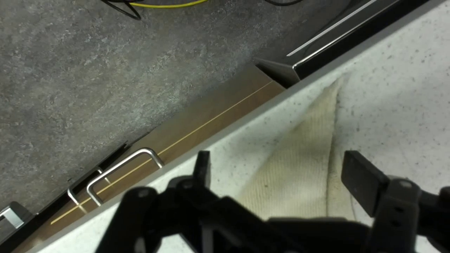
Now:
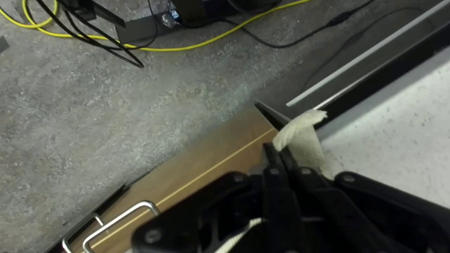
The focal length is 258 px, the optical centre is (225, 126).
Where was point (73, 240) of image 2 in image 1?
[79, 191]
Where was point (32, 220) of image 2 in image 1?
[37, 177]
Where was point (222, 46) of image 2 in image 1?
[222, 4]
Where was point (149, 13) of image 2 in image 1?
out of view
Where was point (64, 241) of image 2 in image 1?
[69, 190]
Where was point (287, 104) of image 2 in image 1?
[288, 54]
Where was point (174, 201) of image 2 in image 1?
[174, 152]
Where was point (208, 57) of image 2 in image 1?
[208, 15]
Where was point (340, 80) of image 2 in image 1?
[342, 26]
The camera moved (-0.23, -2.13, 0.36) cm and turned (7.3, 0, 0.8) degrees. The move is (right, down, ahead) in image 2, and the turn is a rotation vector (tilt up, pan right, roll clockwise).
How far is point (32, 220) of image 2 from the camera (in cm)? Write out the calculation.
Same point in image 1: (37, 177)
Lens distortion: small
Without the rotation = (37, 177) rotated by (-7.3, 0, -0.8) degrees = (31, 215)
Shift in y = 215 - 220 = -5 px, too small to triangulate
Estimated depth ≈ 125.2 cm
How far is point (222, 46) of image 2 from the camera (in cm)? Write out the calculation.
Same point in image 1: (222, 4)
Lens distortion: small
Without the rotation = (222, 4) rotated by (-7.3, 0, -0.8) degrees = (221, 42)
Shift in y = 42 - 46 = -4 px, too small to triangulate
Estimated depth ≈ 105.9 cm
